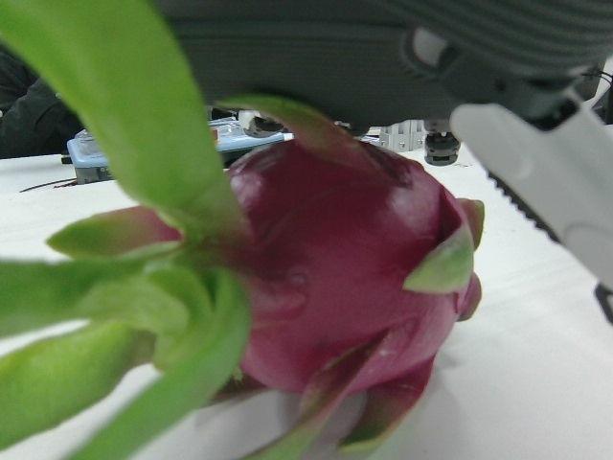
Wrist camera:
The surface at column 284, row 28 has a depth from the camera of 7.7 centimeters.
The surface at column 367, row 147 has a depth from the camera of 13.0 centimeters.
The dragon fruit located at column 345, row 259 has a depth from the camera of 12.2 centimeters.
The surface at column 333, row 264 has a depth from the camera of 12.1 centimeters.
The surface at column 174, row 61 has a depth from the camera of 7.5 centimeters.
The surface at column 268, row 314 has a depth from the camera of 11.6 centimeters.
